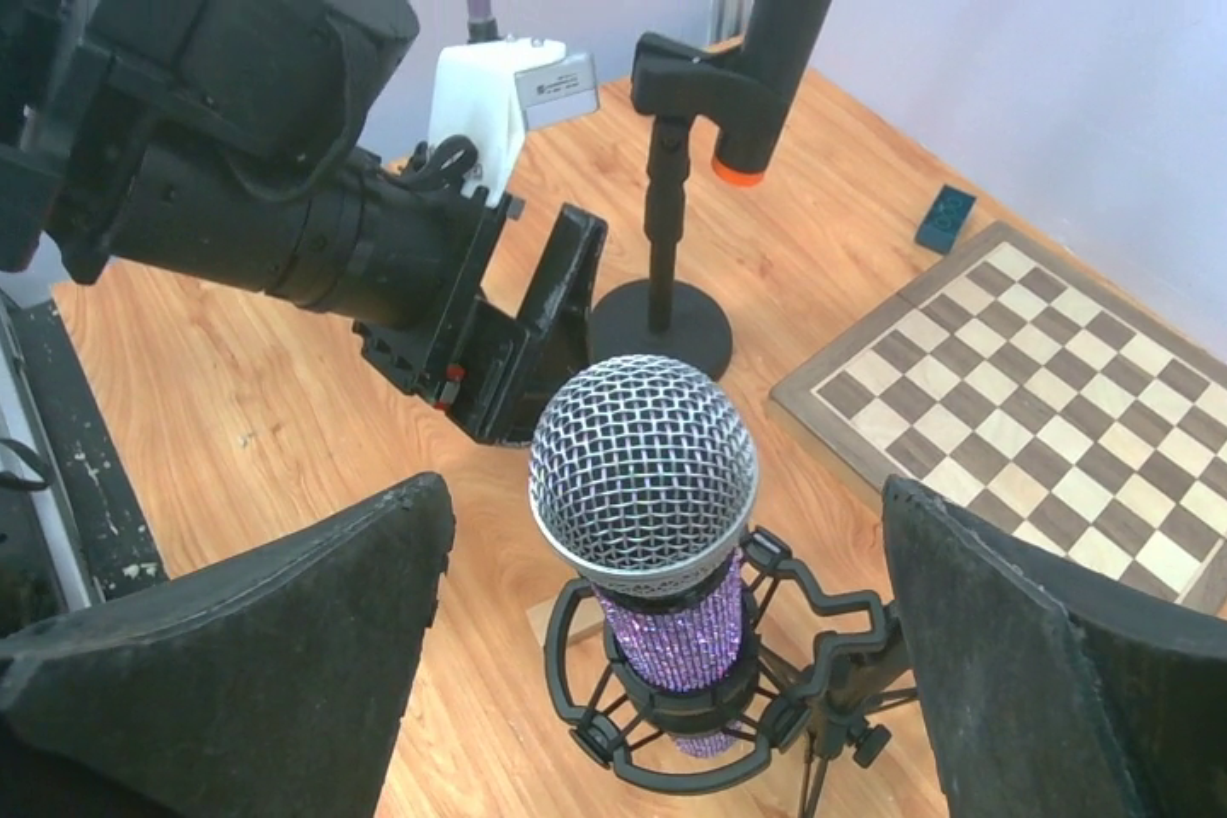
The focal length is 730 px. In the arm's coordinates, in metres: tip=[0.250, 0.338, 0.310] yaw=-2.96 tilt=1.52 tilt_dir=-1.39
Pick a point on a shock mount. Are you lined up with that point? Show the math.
Shock mount: pixel (694, 714)
Where the gripper would land if lowered vertically: (665, 493)
Gap right in the image: about 0.014 m
Gap up in the image: about -0.012 m
Image right, in the arm's axes = (cos(yaw), sin(yaw)) = (cos(-2.96), sin(-2.96)) = (-0.984, -0.181)
Image up, in the arm's axes = (-sin(yaw), cos(yaw)) = (0.181, -0.984)
Move = gap right * image right + gap up * image up = 0.014 * (-0.984, -0.181) + (-0.012) * (0.181, -0.984) = (-0.016, 0.009) m
New position = tip + move = (0.250, 0.338) + (-0.016, 0.009) = (0.234, 0.347) m
Length of the move = sqrt((-0.016)^2 + 0.009^2) = 0.018 m
Lined up (within 0.02 m)? 0.018 < 0.02, so yes
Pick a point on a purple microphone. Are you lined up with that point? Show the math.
Purple microphone: pixel (645, 452)
Where the gripper would land if lowered vertically: (665, 493)
Gap right in the image: about -0.004 m
Gap up in the image: about 0.006 m
Image right, in the arm's axes = (cos(yaw), sin(yaw)) = (cos(-2.96), sin(-2.96)) = (-0.984, -0.181)
Image up, in the arm's axes = (-sin(yaw), cos(yaw)) = (0.181, -0.984)
Move = gap right * image right + gap up * image up = -0.004 * (-0.984, -0.181) + 0.006 * (0.181, -0.984) = (0.005, -0.005) m
New position = tip + move = (0.250, 0.338) + (0.005, -0.005) = (0.255, 0.333) m
Length of the move = sqrt(0.005^2 + (-0.005)^2) = 0.007 m
Lined up (within 0.02 m)? 0.007 < 0.02, so yes
